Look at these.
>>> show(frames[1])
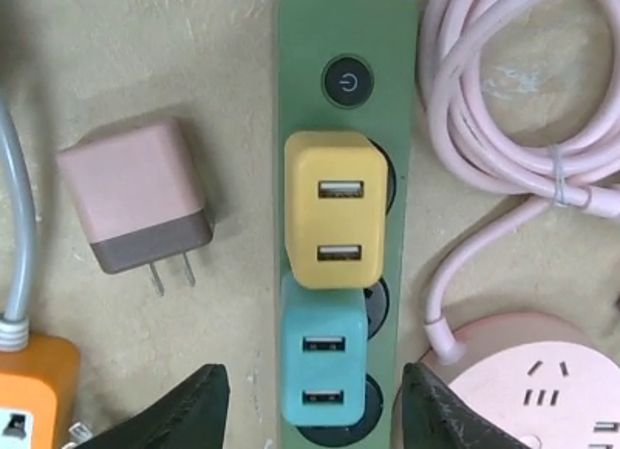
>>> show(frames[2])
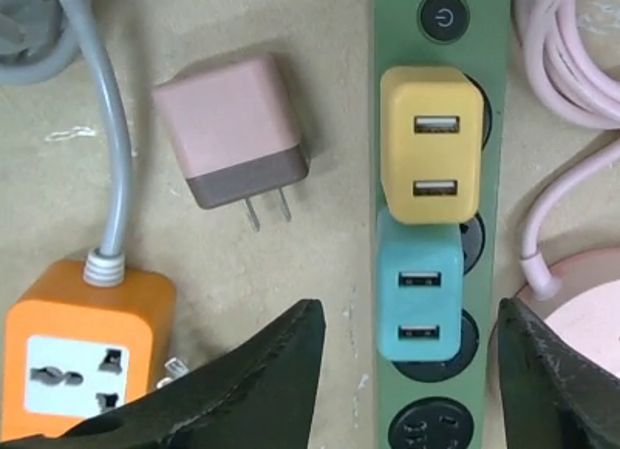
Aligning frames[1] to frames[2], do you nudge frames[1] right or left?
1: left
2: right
2
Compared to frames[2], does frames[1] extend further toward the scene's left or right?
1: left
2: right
2
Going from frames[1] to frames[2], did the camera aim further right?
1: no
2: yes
1
